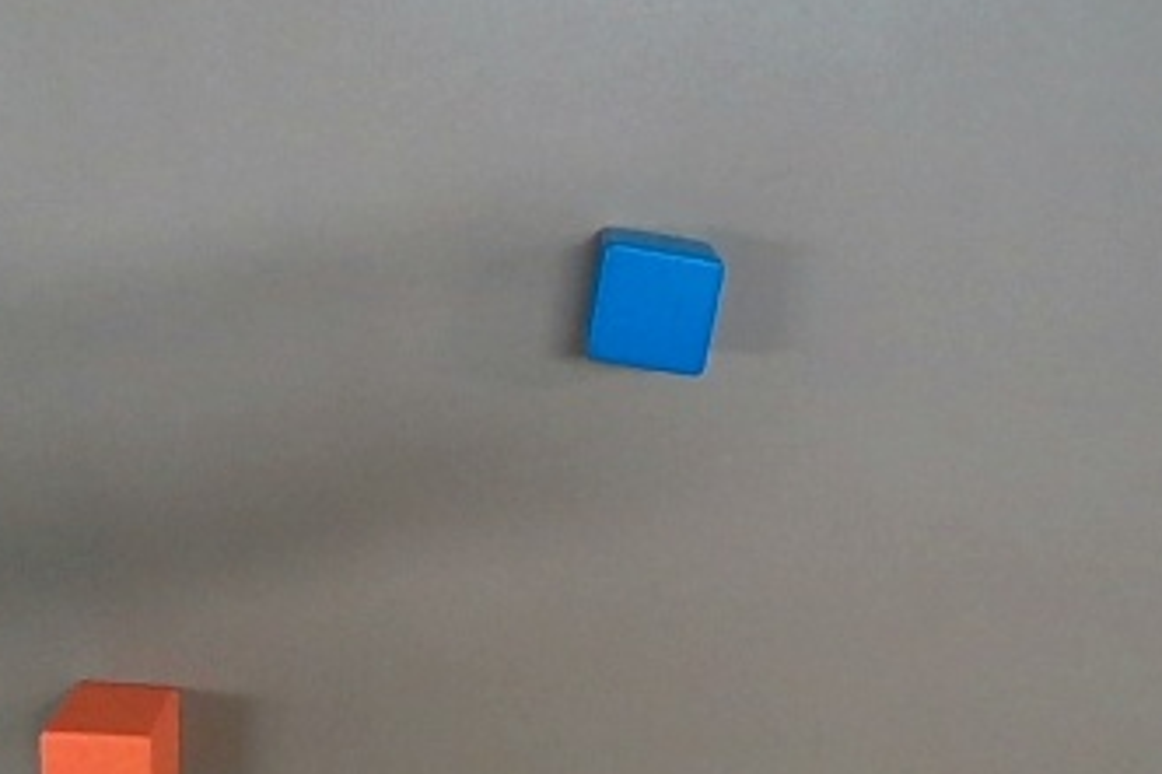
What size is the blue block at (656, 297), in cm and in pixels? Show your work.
Real size ≈ 5.5 cm
Endpoints: (646, 369), (665, 237)
Size in pixels = √((665 − 646)² + (369 − 237)²) = 133 px
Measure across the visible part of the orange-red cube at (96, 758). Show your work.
Real size ≈ 6.0 cm
Endpoints: (43, 758), (180, 758)
Size in pixels = 180 − 43 = 137 px
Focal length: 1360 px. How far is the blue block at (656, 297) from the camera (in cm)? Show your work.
Depth = focal length × real size ÷ size in pixels = 1360 × 5.5 ÷ 133 = 56.2 cm
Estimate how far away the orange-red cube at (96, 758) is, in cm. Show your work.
Depth = focal length × real size ÷ size in pixels = 1360 × 6.0 ÷ 137 = 59.6 cm
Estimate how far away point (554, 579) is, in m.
0.635
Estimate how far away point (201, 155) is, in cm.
58.9
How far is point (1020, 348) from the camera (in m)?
0.609
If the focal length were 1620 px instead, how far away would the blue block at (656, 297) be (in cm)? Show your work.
Depth = focal length × real size ÷ size in pixels = 1620 × 5.5 ÷ 133 = 67.0 cm
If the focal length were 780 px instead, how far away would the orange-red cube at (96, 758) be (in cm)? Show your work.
Depth = focal length × real size ÷ size in pixels = 780 × 6.0 ÷ 137 = 34.2 cm
